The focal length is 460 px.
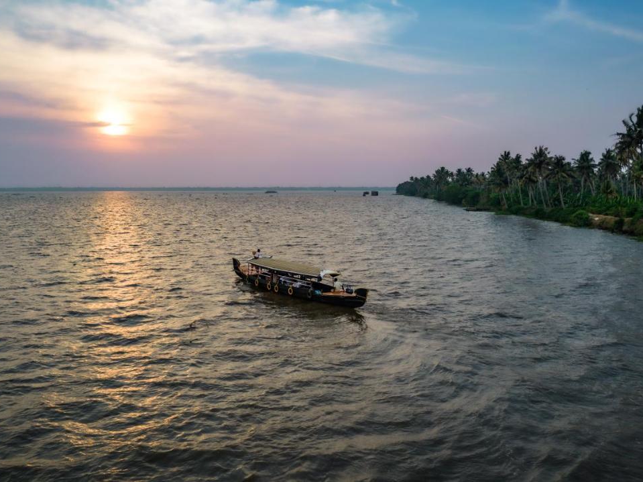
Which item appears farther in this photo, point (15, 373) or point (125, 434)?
point (15, 373)

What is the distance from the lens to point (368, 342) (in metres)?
26.7

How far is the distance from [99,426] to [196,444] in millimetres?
4233

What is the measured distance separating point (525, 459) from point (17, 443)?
17635 mm

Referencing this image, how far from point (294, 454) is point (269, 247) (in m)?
52.2

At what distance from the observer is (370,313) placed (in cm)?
3258

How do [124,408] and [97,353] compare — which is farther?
[97,353]

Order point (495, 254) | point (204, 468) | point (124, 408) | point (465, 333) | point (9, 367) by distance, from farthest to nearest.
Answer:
point (495, 254) > point (465, 333) > point (9, 367) > point (124, 408) > point (204, 468)

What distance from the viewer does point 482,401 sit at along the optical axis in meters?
19.3

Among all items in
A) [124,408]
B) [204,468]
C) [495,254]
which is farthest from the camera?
[495,254]

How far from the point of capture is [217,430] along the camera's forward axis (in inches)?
668

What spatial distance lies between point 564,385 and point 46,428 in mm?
21679

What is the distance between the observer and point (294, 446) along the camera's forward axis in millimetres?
15911

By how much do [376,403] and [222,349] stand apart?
10.0m

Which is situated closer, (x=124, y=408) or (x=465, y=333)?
(x=124, y=408)

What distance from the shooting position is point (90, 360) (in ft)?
76.7

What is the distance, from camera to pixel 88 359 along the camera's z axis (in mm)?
23536

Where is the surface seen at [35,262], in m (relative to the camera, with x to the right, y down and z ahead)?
(-32.24, 2.44, 50.70)

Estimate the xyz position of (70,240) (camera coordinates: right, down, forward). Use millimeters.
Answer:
(-40981, -88, 73303)

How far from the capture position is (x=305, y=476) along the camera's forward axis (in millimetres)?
14279

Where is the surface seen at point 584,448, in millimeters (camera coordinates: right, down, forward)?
(9022, 7147, 15826)

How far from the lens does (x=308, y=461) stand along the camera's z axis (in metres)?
15.0

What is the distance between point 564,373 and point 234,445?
15.9m
